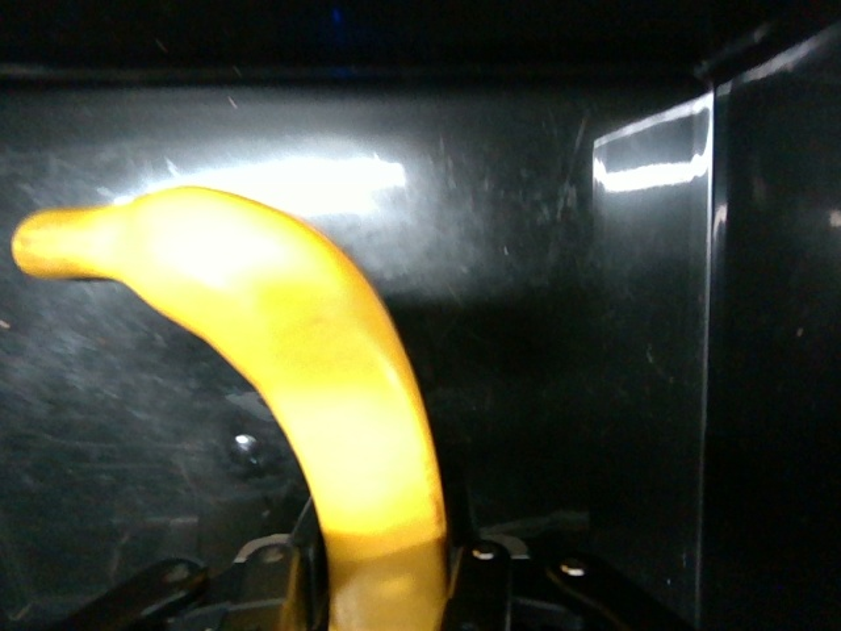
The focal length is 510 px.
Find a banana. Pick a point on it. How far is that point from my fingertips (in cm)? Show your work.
Where the fingertips would meet: pixel (392, 513), depth ≈ 16.4 cm
Banana: pixel (329, 396), depth ≈ 11.7 cm
Forward = object depth - fingertip depth = 11.7 - 16.4 = -4.7 cm
Right of the fingertips ≈ -1.2 cm
Down from the fingertips ≈ -4.5 cm
Straight-line distance = √(forward² + right² + down²) = √((-4.7)² + (-1.2)² + (-4.5)²) = 6.6 cm
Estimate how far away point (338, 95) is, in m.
0.146
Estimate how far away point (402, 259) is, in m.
0.153
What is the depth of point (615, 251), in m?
0.160
